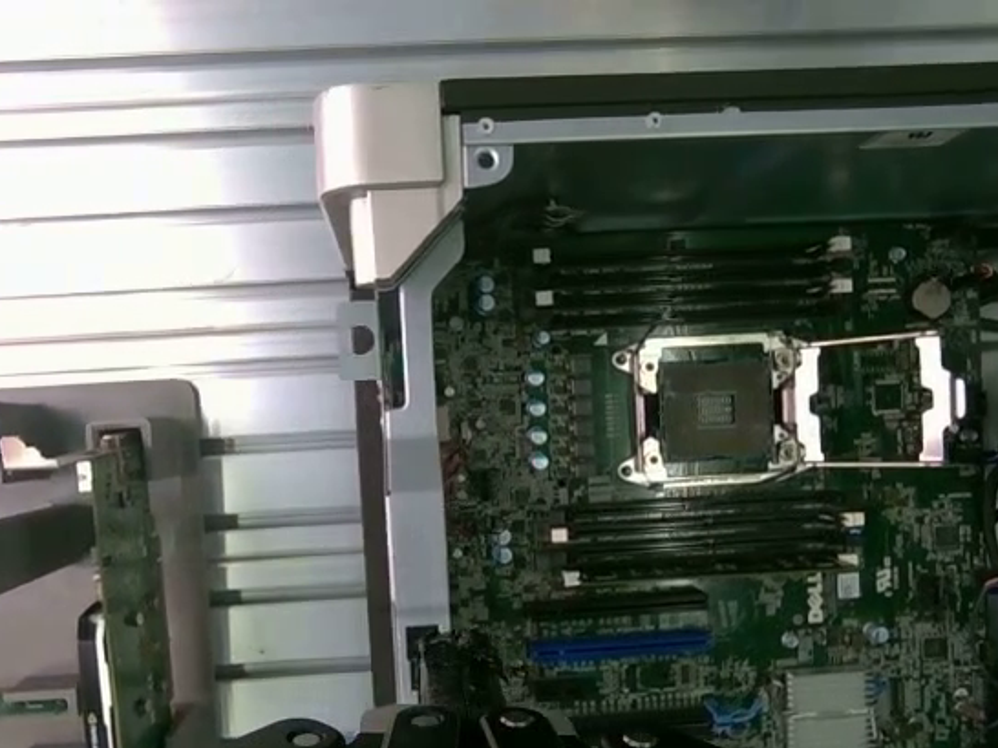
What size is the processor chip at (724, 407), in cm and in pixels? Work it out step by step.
Real size ~ 5.8 cm
Opposite edges: (661, 411), (774, 405)
Size in pixels = sqrt((774 - 661)**2 + (411 - 405)**2) = 113 px
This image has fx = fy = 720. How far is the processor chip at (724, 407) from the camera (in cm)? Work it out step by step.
Depth = focal length * real size / size in pixels = 720 * 5.8 / 113 = 37.0 cm
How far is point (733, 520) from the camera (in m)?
0.36
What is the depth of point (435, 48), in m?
0.37
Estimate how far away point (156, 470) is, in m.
0.34
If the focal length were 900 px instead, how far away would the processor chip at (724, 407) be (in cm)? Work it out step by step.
Depth = focal length * real size / size in pixels = 900 * 5.8 / 113 = 46.2 cm
